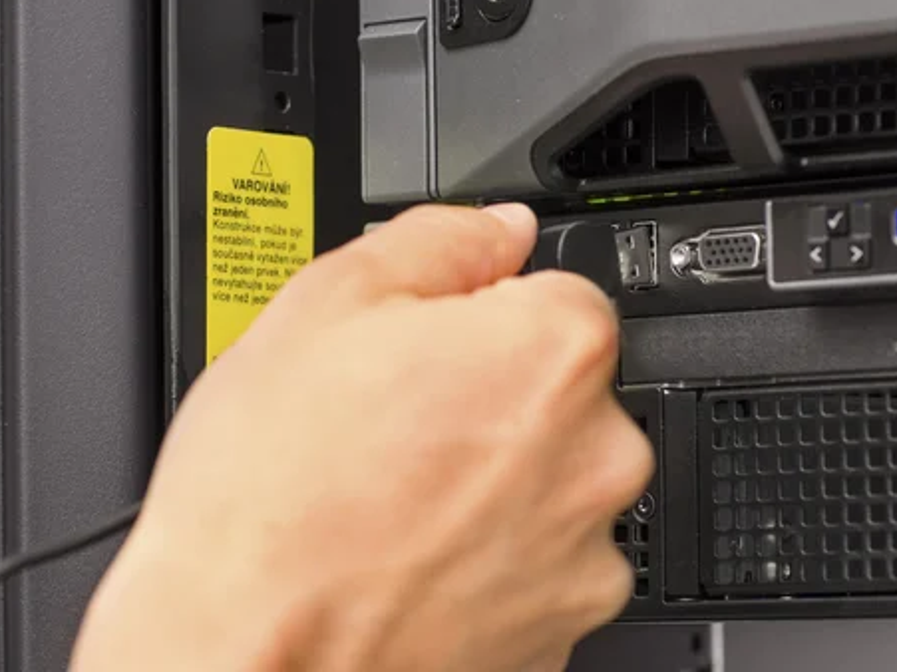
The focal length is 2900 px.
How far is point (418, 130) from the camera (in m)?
0.957
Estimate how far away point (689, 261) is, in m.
0.938
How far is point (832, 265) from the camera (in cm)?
89.7
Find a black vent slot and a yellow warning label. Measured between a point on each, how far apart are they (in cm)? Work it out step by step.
Black vent slot: pixel (651, 138), depth ≈ 94.3 cm
Yellow warning label: pixel (253, 225), depth ≈ 99.3 cm
Gap in the image plane ≈ 13.4 cm
Depth gap = 99.3 − 94.3 = 5.0 cm
Straight-line distance = √(gap in the image plane² + depth gap²) = √(13.4² + 5.0²) = 14.3 cm
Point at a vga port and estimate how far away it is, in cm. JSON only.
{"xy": [722, 253], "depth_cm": 93.2}
